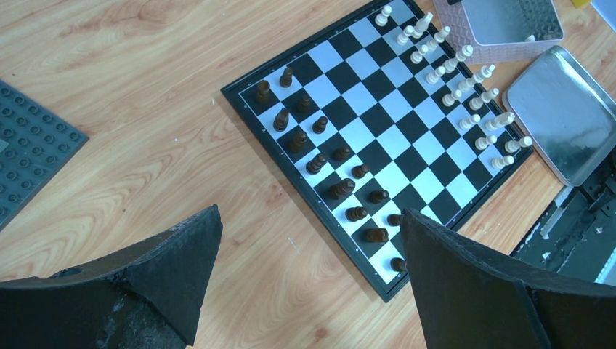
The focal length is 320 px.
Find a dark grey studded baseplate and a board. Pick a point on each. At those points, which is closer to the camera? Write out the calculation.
Dark grey studded baseplate: pixel (41, 141), depth ~ 32.7 cm
Board: pixel (362, 81), depth ~ 41.5 cm
Compare the depths: 32.7 < 41.5
Closer to the camera: dark grey studded baseplate
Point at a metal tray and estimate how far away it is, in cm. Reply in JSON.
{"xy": [563, 105], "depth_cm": 50.9}
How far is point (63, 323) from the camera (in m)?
0.055
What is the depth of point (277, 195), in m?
0.380
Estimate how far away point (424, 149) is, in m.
0.415
